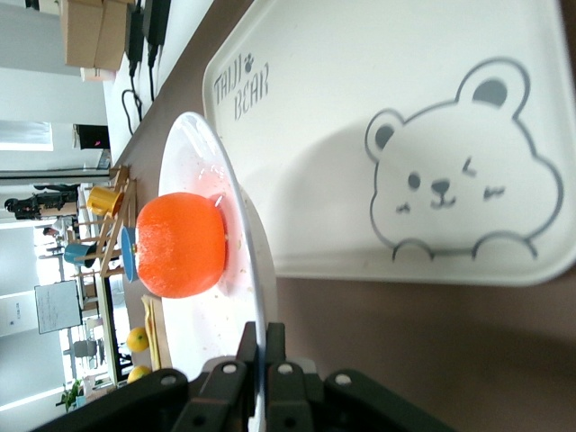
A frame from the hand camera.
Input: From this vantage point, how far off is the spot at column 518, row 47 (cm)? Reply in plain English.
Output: From the look of it, the spot at column 518, row 47 is 16.5 centimeters from the camera.
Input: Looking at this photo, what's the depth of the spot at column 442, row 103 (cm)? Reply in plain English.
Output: Along the camera's viewing axis, the spot at column 442, row 103 is 19.9 centimeters out.
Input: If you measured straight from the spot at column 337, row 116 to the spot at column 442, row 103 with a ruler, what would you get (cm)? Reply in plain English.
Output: Between the spot at column 337, row 116 and the spot at column 442, row 103, the distance is 8.8 centimeters.
